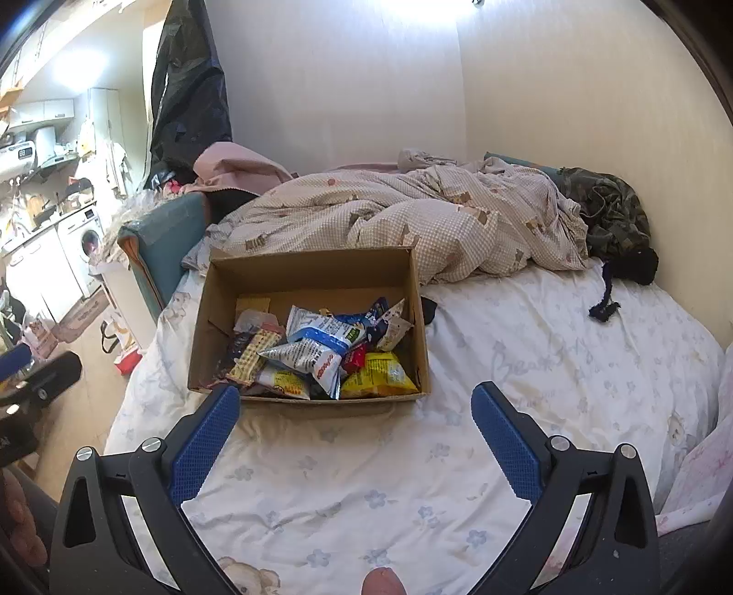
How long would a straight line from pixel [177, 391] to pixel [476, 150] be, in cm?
Approx. 193.1 centimeters.
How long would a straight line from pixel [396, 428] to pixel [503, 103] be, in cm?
Approx. 168.7 centimeters.
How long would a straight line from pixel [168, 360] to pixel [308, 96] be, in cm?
Approx. 164.2 centimeters.
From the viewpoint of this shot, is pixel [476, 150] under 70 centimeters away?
No.
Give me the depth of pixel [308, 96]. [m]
Approx. 1.351 meters.
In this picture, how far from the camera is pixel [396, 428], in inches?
Approx. 12.5 inches.
